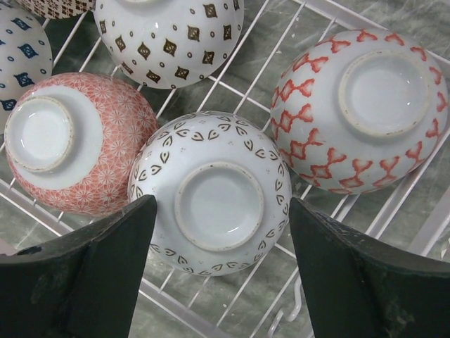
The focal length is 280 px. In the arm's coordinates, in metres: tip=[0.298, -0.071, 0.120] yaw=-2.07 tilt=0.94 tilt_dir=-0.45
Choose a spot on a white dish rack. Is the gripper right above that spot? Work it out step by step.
White dish rack: pixel (332, 10)
Going straight down, the gripper lands at: (226, 205)
Error right in the picture ≈ 0.085 m
Error up in the picture ≈ 0.163 m
Picture right, in the arm's axes = (cos(yaw), sin(yaw)) = (cos(-2.07), sin(-2.07)) = (-0.479, -0.878)
Picture up, in the arm's axes = (-sin(yaw), cos(yaw)) = (0.878, -0.479)
Move = error right × picture right + error up × picture up = 0.085 × (-0.479, -0.878) + 0.163 × (0.878, -0.479) = (0.102, -0.153) m
Target = tip + move = (0.298, -0.071) + (0.102, -0.153) = (0.400, -0.224) m
Distance to move = √(0.102² + (-0.153)²) = 0.184 m
Lined up (within 0.02 m)? 0.184 ≥ 0.02, so no
